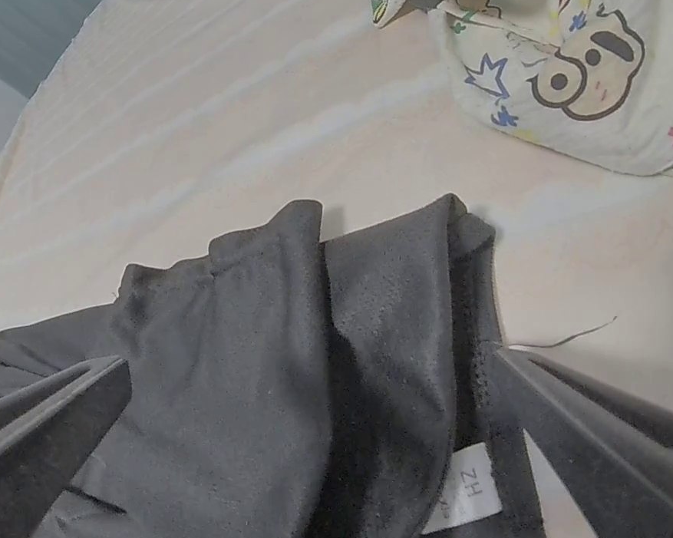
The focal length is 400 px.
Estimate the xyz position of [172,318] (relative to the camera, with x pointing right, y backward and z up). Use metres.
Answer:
(-0.081, -0.194, -0.028)

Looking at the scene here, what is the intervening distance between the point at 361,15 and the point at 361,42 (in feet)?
0.089

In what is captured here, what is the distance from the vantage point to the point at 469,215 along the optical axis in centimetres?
12.7

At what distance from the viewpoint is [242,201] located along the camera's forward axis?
205 millimetres

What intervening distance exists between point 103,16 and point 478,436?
1.246 m

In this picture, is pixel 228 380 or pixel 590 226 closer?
pixel 590 226

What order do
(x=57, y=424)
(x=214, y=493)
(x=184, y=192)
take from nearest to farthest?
1. (x=57, y=424)
2. (x=214, y=493)
3. (x=184, y=192)

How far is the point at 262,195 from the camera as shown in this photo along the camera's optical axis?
0.198m

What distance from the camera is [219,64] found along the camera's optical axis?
0.286m

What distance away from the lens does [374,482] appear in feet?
0.401

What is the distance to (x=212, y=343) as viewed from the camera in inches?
6.76

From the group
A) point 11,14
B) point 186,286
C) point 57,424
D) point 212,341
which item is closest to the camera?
point 57,424

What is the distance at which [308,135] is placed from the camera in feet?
0.641

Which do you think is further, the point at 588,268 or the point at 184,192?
the point at 184,192

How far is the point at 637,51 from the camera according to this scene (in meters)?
0.089

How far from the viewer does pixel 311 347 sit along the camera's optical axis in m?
0.138

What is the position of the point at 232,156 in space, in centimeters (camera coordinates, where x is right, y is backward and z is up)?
(-6.2, -22.5, 6.5)

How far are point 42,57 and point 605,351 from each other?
8.373 ft

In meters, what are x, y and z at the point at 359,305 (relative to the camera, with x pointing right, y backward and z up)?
(0.008, -0.138, -0.012)

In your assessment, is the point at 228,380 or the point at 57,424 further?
the point at 228,380

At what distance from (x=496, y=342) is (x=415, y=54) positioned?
13.8cm

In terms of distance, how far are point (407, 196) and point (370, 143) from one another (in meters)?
0.036

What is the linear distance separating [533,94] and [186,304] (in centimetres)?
17.3
